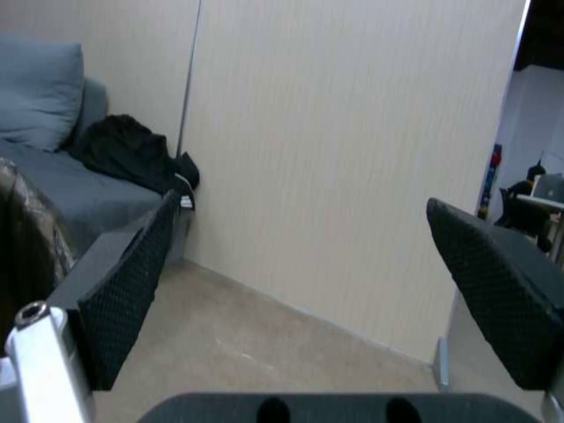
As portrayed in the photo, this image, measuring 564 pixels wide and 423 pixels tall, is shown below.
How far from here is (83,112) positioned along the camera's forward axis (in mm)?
1338

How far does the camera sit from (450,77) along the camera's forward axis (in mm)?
1126

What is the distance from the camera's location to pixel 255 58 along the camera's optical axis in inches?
50.51

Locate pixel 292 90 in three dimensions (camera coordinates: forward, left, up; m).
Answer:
(1.264, -0.040, 0.408)

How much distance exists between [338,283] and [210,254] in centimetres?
62.2

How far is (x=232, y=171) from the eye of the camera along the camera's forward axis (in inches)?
53.38

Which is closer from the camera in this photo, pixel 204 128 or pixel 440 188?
pixel 440 188

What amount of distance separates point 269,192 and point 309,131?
272 millimetres

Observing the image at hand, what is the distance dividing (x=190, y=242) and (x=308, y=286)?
0.605 metres

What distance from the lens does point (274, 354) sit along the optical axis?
1011mm

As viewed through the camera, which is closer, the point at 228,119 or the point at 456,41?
the point at 456,41

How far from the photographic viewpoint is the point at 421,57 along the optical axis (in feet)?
3.749

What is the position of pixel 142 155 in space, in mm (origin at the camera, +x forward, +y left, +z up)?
(1253, 612, 192)

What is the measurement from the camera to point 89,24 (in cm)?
144.2

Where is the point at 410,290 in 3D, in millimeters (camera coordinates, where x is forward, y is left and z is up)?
(1221, -540, -240)

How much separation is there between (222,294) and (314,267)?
1.367 feet

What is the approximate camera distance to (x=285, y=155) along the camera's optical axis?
1297 millimetres

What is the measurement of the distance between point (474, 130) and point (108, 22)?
5.596 ft

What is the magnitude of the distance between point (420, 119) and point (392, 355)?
743 millimetres

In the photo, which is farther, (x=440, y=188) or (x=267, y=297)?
(x=267, y=297)

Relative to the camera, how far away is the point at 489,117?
1.105m
